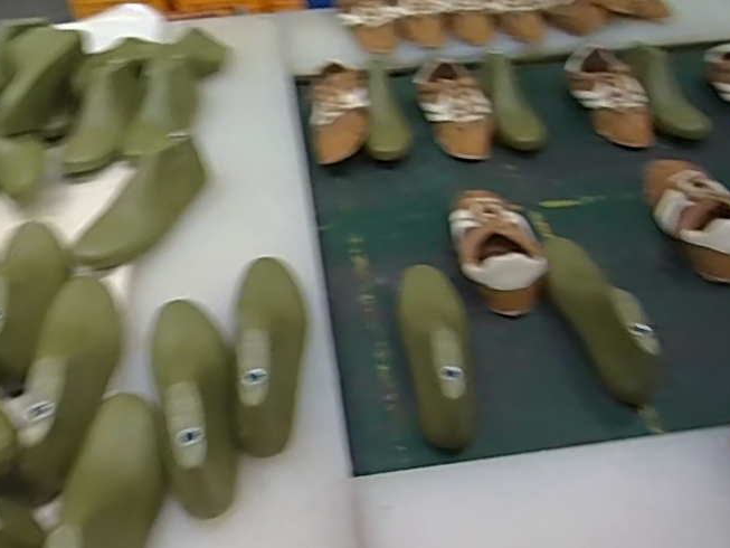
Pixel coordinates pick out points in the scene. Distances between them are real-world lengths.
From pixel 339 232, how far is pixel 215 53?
456 mm

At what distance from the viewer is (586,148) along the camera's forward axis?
1085 millimetres

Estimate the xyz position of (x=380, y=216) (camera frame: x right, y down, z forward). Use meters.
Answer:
(0.023, -0.084, 0.946)

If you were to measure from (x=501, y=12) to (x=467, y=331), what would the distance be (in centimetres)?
81.4

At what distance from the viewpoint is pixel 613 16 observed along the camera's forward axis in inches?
52.07

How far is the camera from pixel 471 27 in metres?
1.290

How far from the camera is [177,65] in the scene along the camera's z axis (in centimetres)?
105.7

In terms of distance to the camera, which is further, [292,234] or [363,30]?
[363,30]

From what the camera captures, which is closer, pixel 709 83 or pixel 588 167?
pixel 588 167

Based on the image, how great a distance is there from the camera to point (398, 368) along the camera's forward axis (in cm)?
74.4

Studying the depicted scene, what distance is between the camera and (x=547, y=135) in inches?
42.89

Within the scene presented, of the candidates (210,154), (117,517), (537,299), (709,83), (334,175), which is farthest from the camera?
(709,83)

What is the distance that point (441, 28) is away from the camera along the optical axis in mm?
1231

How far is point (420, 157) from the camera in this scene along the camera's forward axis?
106.4cm

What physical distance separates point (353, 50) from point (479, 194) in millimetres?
469

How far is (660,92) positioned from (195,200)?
0.819 m

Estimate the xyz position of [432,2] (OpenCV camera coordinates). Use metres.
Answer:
(0.136, -0.550, 1.325)

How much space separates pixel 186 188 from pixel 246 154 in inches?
3.77

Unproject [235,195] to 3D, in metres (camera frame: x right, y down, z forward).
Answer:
(-0.179, -0.109, 0.896)

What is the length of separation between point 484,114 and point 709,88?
0.469 m

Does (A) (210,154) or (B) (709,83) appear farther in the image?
(B) (709,83)

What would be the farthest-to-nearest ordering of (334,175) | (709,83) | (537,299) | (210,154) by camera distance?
(709,83) → (334,175) → (210,154) → (537,299)

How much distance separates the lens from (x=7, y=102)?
0.932 m
